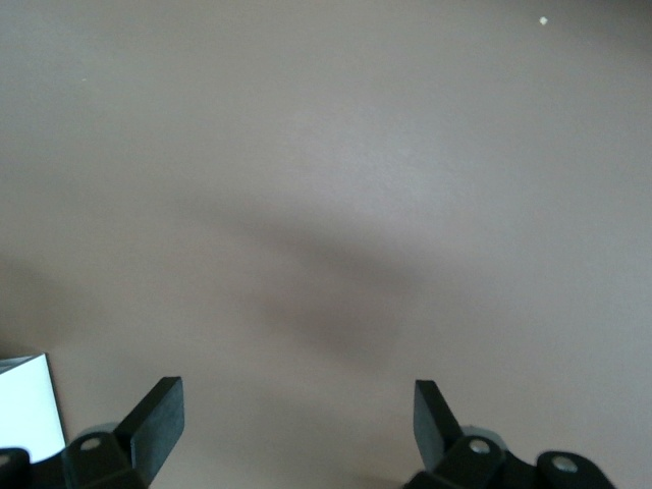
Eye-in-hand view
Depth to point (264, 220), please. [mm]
431 mm
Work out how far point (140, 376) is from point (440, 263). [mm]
375 mm
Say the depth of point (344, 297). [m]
0.43 m
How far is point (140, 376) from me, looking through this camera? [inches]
19 in
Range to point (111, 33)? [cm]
42 cm
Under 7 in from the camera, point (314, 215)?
no
